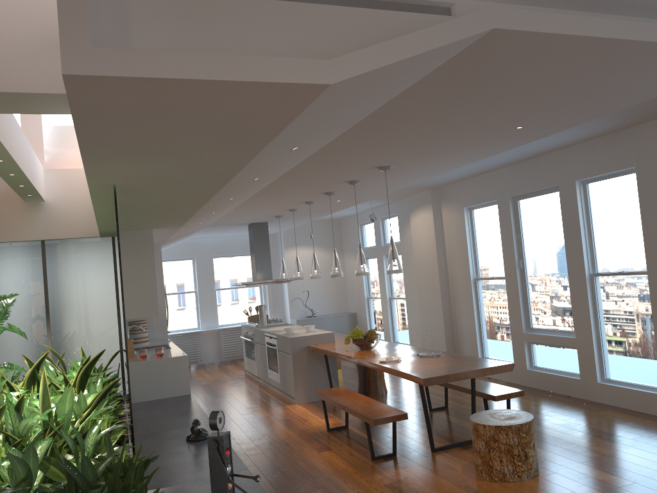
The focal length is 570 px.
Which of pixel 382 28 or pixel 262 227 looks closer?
pixel 382 28

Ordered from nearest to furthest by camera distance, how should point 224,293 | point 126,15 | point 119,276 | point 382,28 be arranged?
point 126,15
point 382,28
point 119,276
point 224,293

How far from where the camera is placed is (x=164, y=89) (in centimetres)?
193

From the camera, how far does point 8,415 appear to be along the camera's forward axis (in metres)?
3.53

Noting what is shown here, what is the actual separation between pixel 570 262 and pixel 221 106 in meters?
5.07

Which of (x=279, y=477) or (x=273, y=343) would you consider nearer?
(x=279, y=477)

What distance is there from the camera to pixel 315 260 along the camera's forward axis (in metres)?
7.24

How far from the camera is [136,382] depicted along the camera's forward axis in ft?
20.5

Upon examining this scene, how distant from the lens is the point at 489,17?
231 centimetres

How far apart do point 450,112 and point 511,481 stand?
261cm

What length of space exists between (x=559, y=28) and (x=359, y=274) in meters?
3.68

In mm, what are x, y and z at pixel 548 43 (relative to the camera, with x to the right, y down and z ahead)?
(983, -903, 2537)

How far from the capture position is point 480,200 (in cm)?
758

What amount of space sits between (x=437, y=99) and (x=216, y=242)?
904 centimetres

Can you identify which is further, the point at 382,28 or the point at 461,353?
the point at 461,353

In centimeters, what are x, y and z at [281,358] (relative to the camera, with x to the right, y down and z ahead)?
(-63, 149, 759)

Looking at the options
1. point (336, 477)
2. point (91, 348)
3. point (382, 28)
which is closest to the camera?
point (382, 28)

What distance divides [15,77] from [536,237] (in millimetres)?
5709

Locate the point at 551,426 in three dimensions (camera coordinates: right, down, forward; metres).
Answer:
(2.06, 1.66, 5.26)

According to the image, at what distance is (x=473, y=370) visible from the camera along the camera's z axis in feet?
15.2

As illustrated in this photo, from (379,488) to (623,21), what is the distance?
334cm

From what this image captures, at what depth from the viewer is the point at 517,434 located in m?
4.06

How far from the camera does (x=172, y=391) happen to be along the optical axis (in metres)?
6.38
